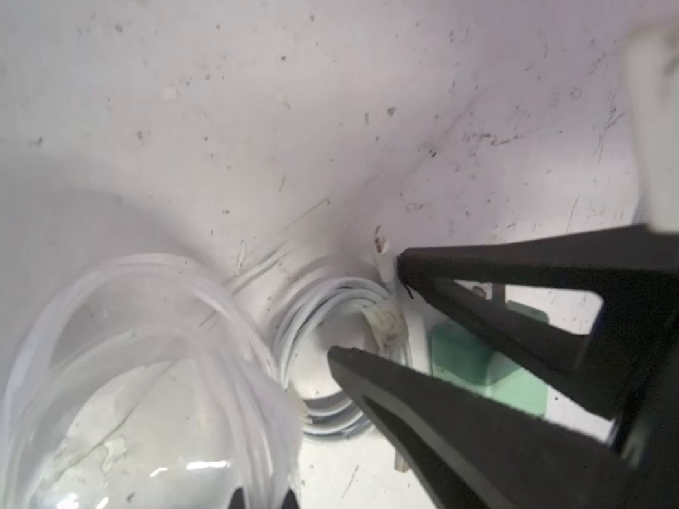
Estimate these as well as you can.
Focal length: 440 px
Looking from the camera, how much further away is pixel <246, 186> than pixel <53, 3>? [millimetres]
roughly 35 mm
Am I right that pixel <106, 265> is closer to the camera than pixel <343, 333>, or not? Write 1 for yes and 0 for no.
1
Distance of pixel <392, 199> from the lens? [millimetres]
roughly 166 mm
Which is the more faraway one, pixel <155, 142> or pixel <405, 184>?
pixel <405, 184>
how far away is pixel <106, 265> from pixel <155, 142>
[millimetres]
roughly 34 mm
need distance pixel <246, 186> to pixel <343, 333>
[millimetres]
roughly 63 mm
